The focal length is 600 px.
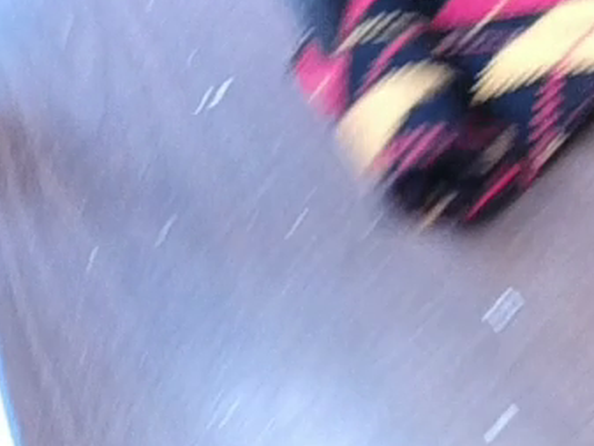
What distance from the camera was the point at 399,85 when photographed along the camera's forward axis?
0.110 metres

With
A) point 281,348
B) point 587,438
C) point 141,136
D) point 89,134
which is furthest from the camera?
point 89,134

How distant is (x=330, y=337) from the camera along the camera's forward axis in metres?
0.133

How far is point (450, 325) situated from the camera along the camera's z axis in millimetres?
119

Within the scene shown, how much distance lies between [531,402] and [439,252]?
0.130ft

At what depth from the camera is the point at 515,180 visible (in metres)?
0.123

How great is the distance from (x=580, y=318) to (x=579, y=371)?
0.035ft

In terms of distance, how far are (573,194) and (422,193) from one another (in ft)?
0.112

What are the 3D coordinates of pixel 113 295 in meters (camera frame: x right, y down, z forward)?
(-0.058, 0.022, 0.183)

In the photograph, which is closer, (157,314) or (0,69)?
(157,314)

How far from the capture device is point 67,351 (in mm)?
184

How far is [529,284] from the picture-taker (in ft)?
0.373

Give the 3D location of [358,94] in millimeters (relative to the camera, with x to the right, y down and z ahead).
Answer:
(12, -27, 122)

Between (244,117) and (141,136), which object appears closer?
(244,117)

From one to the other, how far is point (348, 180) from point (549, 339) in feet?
0.221

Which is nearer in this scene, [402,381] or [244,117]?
[402,381]

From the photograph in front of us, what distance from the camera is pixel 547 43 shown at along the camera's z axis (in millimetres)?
129

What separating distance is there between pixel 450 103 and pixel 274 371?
0.073 metres

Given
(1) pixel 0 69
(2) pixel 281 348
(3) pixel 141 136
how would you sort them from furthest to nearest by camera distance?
(1) pixel 0 69 → (3) pixel 141 136 → (2) pixel 281 348

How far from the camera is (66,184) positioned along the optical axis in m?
0.235

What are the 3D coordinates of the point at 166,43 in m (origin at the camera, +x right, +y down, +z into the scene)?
(-0.056, -0.077, 0.245)

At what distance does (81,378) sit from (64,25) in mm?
245

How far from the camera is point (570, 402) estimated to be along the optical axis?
9.8cm
